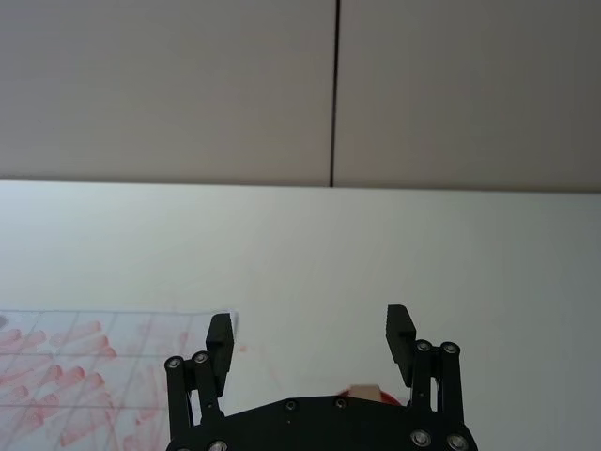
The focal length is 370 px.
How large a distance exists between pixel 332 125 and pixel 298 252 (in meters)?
0.15

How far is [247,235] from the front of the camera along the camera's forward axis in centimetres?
38.4

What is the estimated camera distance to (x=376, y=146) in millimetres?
423

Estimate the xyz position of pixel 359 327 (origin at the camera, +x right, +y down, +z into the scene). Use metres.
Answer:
(0.048, 0.086, 0.312)

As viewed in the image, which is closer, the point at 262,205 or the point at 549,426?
the point at 549,426

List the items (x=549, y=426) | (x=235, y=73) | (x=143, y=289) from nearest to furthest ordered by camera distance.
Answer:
(x=549, y=426) < (x=143, y=289) < (x=235, y=73)

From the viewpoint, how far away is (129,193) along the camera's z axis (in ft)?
1.40

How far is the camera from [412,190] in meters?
0.45

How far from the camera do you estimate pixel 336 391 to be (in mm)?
275

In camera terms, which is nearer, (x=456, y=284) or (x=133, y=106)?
(x=456, y=284)

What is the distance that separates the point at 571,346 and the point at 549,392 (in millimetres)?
51

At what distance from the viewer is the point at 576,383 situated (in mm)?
284

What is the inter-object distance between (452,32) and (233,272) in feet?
1.02

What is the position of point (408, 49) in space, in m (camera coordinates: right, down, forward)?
(0.104, -0.173, 0.361)

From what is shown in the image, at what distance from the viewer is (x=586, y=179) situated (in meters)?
0.43

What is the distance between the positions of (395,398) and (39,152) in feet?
1.60

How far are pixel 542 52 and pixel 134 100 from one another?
0.42m

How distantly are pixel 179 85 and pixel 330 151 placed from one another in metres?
0.18

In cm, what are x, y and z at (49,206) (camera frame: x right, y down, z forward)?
(-28.3, -2.2, 40.9)

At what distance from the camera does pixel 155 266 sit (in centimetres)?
35.2

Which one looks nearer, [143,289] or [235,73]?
[143,289]

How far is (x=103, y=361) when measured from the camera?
286 mm

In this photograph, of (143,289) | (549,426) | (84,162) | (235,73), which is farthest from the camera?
(84,162)
